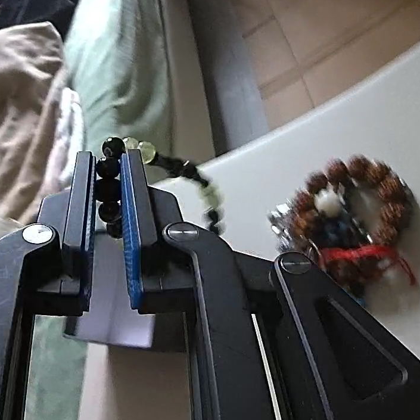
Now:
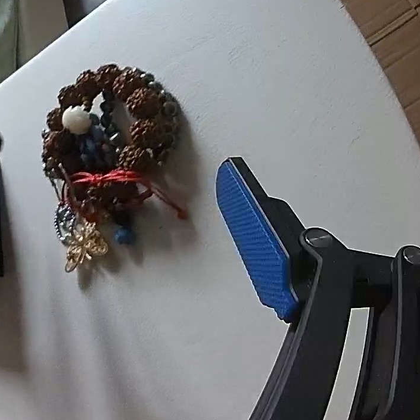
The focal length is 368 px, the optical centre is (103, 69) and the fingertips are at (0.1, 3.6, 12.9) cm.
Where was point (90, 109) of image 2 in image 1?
[337, 195]
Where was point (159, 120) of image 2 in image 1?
[403, 205]
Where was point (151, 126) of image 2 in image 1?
[401, 208]
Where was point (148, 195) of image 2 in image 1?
[390, 267]
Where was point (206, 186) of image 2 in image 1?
out of view
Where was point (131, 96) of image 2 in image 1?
[382, 183]
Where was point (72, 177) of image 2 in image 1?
[326, 253]
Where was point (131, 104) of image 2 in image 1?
[386, 191]
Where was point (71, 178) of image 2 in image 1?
[324, 254]
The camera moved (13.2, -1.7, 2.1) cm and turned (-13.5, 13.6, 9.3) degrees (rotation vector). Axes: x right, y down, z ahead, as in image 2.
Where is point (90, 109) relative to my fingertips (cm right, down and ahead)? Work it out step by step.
Match in image 1: (337, 195)
Lens distortion: too large to triangulate
Estimated depth ≈ 25.0 cm
Right of the camera = (x − centre x) × depth ÷ focal length = (90 − 103) × 25.0 ÷ 368 = -0.9 cm
Down from the camera = (y − centre y) × depth ÷ focal length = (109 − 69) × 25.0 ÷ 368 = 2.7 cm
From the fingertips = (right, down, depth) − fingertips = (-0.9, 2.7, 25.0) − (0.1, 3.6, 12.9) = (-1.0, -0.9, 12.1) cm
Between the fingers? no
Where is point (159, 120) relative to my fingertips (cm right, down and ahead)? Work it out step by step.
Match in image 1: (403, 205)
Lens distortion: too large to triangulate
Estimated depth ≈ 21.2 cm
Right of the camera = (x − centre x) × depth ÷ focal length = (159 − 103) × 21.2 ÷ 368 = 3.2 cm
Down from the camera = (y − centre y) × depth ÷ focal length = (120 − 69) × 21.2 ÷ 368 = 2.9 cm
From the fingertips = (right, down, depth) − fingertips = (3.2, 2.9, 21.2) − (0.1, 3.6, 12.9) = (3.1, -0.7, 8.3) cm
Between the fingers? no
